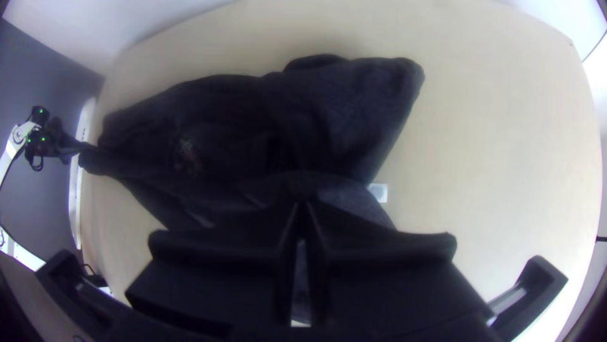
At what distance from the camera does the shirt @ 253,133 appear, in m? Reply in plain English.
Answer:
It's about 0.206 m away.
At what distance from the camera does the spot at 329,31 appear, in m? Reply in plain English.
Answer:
It's about 0.226 m away.
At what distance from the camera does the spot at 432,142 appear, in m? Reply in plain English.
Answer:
It's about 0.168 m away.
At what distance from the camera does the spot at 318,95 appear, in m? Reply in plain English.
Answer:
It's about 0.181 m away.
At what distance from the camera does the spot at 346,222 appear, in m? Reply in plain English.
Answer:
It's about 0.063 m away.
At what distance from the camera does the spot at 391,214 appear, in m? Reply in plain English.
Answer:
It's about 0.167 m away.
